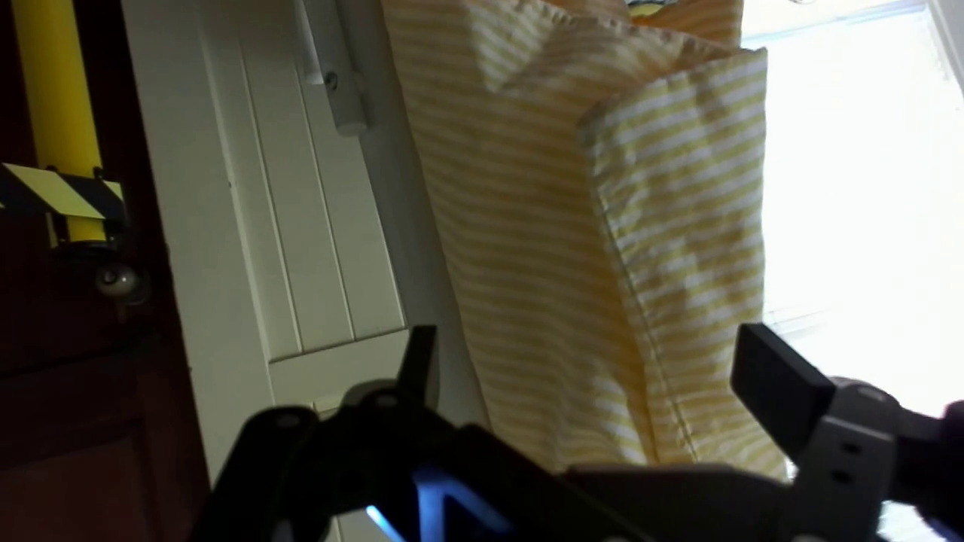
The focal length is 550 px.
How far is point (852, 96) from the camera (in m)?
1.02
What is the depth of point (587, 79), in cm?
23.1
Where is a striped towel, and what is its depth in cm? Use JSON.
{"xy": [657, 262], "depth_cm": 21.2}
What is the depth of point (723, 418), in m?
0.22
